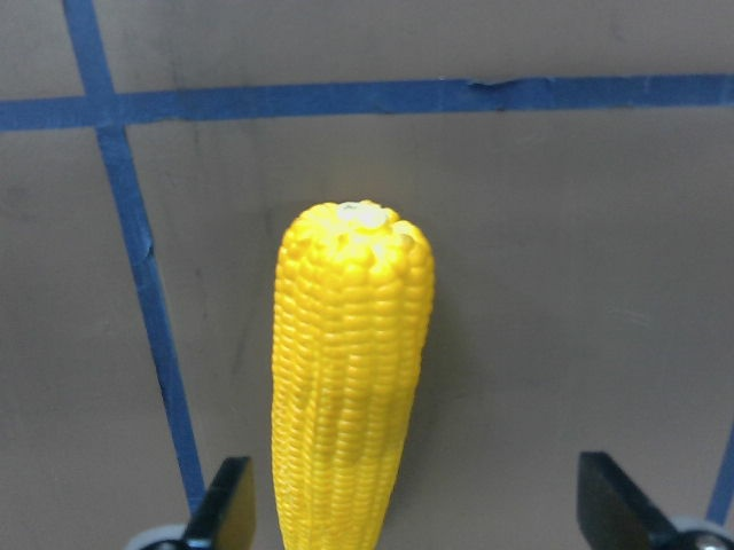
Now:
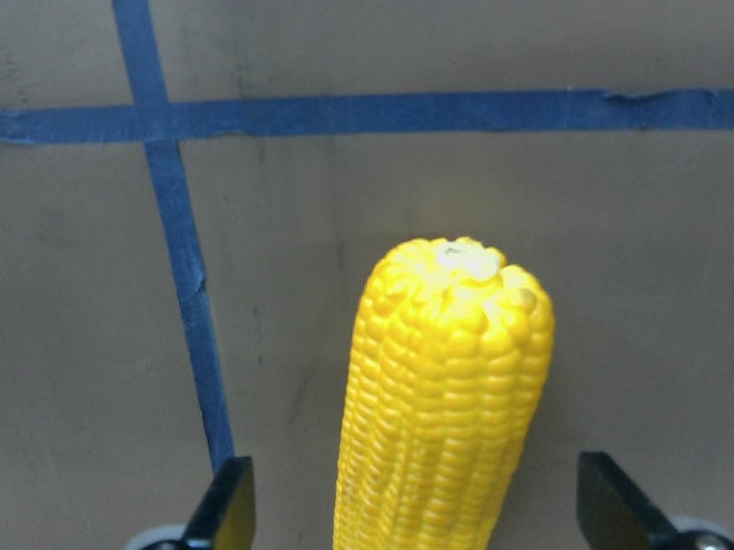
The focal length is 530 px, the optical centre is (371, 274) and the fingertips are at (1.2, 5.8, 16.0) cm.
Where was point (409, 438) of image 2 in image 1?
[321, 357]
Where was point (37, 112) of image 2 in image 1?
[2, 104]
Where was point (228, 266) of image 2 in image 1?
[173, 233]
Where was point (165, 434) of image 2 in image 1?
[124, 389]
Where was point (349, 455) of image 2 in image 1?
[278, 383]
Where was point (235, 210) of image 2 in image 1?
[176, 184]
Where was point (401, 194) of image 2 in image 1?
[315, 167]
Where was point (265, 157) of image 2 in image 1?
[199, 138]
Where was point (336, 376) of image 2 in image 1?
[268, 325]
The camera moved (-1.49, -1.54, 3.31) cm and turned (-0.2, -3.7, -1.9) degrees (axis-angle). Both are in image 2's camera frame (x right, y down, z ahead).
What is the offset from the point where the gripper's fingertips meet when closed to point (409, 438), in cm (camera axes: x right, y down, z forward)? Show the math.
Same point in image 1: (321, 357)
Lens distortion: small
Corrected for the turn = (321, 357) rotated by (0.2, 3.7, 1.9) degrees = (353, 354)
Parallax in y = 354 - 438 = -84 px
Pixels from centre = 354 - 274 = 80 px
Depth = (focal length × move down - pixels from centre × move ahead) / parallax = (530 × (-1.54) - 80 × 3.31) / (-84) = (-816.2 - 264.8) / (-84) = -1081 / (-84) = 12.9 cm
Right of the camera = (x - centre x) × depth / focal length = (409 - 371) × 12.9 / 530 = 0.9 cm
Down from the camera = (y - centre y) × depth / focal length = (438 - 274) × 12.9 / 530 = 4.0 cm
From the fingertips = (right, down, depth) - fingertips = (0.9, 4.0, 12.9) - (1.2, 5.8, 16.0) = (-0.3, -1.8, -3.1) cm
Is that point where the fingertips would close? no
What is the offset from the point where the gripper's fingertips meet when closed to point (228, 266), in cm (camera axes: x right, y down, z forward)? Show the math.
Same point in image 1: (173, 233)
Lens distortion: small
Corrected for the turn = (173, 233) rotated by (0.2, 3.7, 1.9) degrees = (213, 226)
Parallax in y = 226 - 266 = -40 px
Pixels from centre = 226 - 274 = -48 px
Depth = (focal length × move down - pixels from centre × move ahead) / parallax = (530 × (-1.54) - (-48) × 3.31) / (-40) = (-816.2 - (-158.88)) / (-40) = -657.32 / (-40) = 16.4 cm
Right of the camera = (x - centre x) × depth / focal length = (228 - 371) × 16.4 / 530 = -4.4 cm
Down from the camera = (y - centre y) × depth / focal length = (266 - 274) × 16.4 / 530 = -0.2 cm
From the fingertips = (right, down, depth) - fingertips = (-4.4, -0.2, 16.4) - (1.2, 5.8, 16.0) = (-5.6, -6.0, 0.4) cm
Is that point where the fingertips would close? no
